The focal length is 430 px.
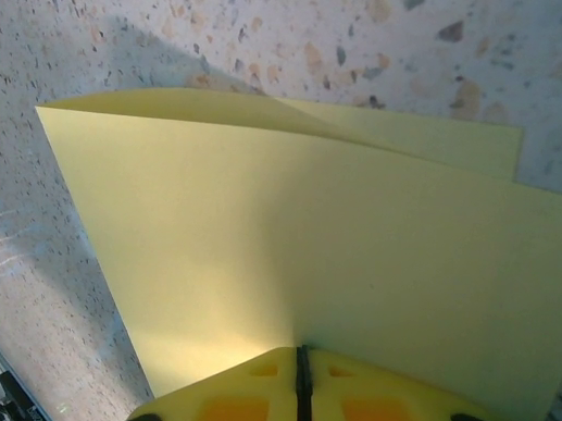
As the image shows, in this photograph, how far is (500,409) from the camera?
0.063 meters

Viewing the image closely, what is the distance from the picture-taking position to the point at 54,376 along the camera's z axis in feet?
1.008

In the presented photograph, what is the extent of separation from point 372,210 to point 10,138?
0.571ft

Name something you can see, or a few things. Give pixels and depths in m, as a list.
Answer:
- sheet (362, 249): 0.069 m

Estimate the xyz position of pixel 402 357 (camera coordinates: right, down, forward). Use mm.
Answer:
(21, 25, 72)

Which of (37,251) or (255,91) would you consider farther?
(37,251)

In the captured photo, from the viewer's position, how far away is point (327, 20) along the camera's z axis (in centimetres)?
6.1

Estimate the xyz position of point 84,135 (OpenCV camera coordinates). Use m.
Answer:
(-0.044, -0.017, 0.098)

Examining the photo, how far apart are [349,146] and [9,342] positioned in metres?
0.446

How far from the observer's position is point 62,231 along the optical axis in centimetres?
17.8

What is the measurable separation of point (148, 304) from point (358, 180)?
3.17 inches

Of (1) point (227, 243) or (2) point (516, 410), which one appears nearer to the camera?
(2) point (516, 410)

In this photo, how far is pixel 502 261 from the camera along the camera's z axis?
0.180 ft

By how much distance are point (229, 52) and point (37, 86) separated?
9.7 cm

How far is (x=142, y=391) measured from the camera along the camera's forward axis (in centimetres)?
18.1

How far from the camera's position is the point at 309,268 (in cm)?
7.7

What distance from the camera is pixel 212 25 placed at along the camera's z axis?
0.253 feet

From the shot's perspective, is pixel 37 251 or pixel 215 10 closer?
pixel 215 10
